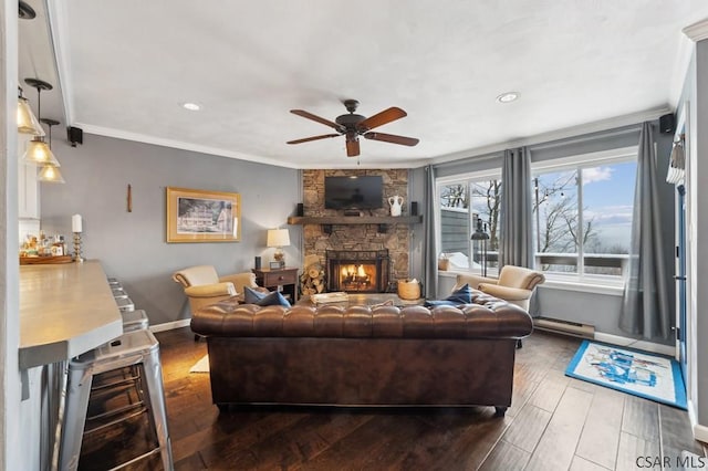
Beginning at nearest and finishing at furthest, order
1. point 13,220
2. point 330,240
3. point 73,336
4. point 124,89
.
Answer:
point 13,220 → point 73,336 → point 124,89 → point 330,240

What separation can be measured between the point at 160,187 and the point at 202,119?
4.39 feet

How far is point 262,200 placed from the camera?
5.29 meters

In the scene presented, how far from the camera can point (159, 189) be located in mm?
4227

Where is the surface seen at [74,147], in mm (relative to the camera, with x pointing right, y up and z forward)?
(-3286, 1035, 3645)

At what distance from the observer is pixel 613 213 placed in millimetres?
3787

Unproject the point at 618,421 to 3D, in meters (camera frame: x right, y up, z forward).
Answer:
(1.81, -1.27, 2.12)

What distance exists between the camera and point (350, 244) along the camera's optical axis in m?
5.79

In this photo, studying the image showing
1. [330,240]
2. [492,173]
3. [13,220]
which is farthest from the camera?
[330,240]

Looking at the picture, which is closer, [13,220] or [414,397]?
[13,220]

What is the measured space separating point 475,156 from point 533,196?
1.07m

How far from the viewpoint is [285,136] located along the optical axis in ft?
13.4

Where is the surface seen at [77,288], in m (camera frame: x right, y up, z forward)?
(-1.44, -0.27, 1.62)

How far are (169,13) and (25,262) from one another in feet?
8.94

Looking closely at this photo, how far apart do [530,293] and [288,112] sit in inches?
132

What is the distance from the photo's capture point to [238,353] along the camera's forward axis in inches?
82.2

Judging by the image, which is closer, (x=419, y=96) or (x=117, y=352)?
(x=117, y=352)

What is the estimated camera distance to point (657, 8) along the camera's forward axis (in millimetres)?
1807

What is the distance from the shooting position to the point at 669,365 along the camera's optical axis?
296 cm

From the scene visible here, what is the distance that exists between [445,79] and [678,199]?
2581 millimetres

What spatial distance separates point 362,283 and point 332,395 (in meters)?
3.65

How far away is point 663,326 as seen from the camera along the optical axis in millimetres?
3215

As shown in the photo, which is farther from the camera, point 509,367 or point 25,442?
point 509,367
